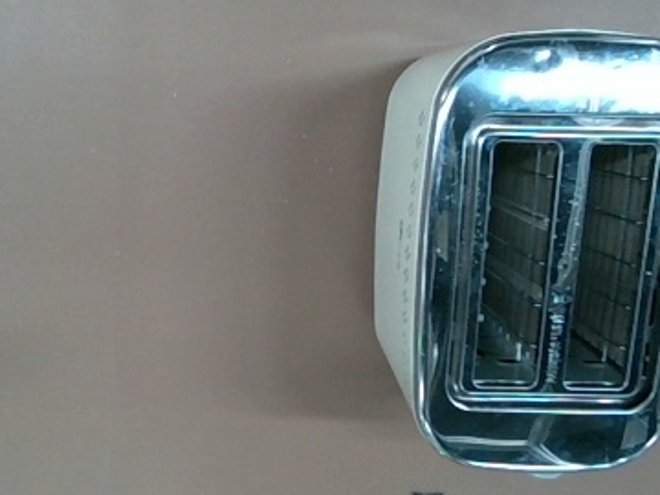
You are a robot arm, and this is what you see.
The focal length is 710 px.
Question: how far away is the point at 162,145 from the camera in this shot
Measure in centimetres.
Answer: 54.0 cm

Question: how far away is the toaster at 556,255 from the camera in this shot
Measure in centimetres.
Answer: 41.0 cm

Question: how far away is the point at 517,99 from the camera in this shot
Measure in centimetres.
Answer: 38.0 cm

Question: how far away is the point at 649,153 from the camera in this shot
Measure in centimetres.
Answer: 40.1 cm

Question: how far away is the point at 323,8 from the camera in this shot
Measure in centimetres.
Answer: 53.3 cm

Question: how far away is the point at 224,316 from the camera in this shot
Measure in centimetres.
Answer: 57.3 cm

